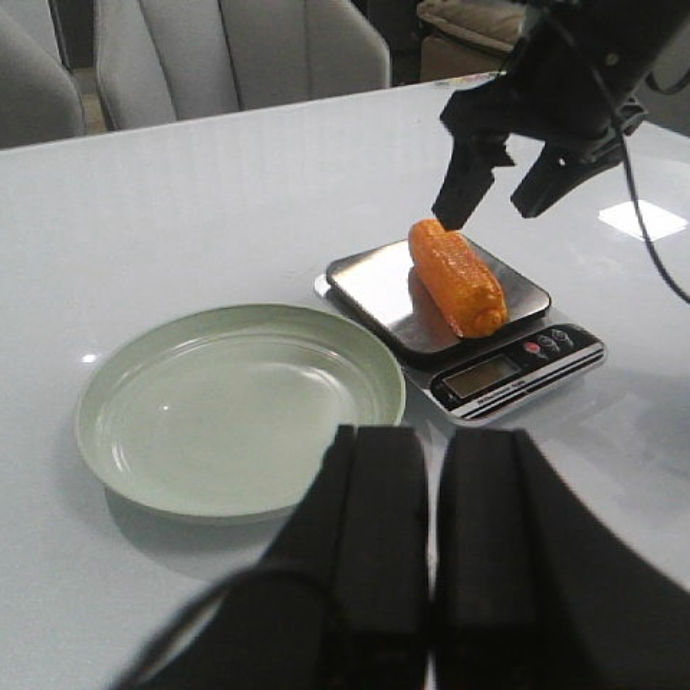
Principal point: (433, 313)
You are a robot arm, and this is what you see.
[request] camera frame is x right, y down, z forward. where is the corn, in centimetres?
[reply] (2.0, -1.8, 47.8)
